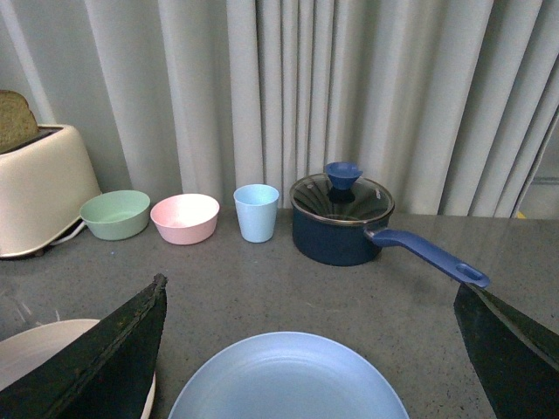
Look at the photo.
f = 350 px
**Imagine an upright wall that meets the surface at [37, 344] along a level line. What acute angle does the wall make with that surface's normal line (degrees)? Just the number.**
35

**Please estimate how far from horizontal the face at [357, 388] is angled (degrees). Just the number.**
27

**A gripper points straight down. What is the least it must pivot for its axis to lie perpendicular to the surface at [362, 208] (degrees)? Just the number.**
5

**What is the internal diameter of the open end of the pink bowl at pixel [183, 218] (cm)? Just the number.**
10.7

